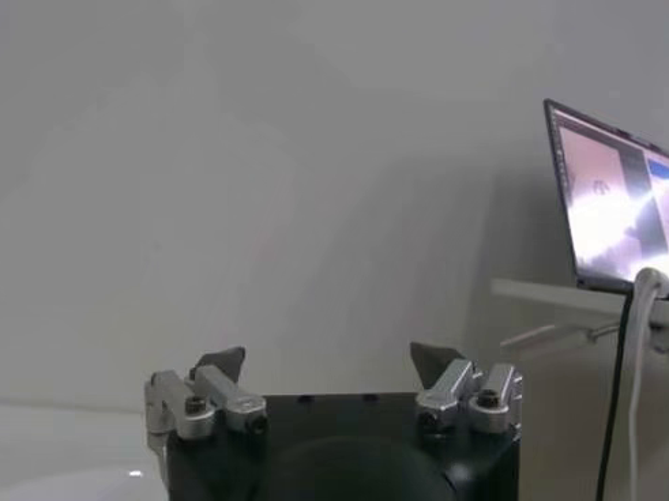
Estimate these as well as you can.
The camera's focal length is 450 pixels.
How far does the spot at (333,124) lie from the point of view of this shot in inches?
Approximately 22 inches
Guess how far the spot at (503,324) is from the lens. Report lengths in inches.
Approximately 26 inches
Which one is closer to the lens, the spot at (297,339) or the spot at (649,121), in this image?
The spot at (297,339)
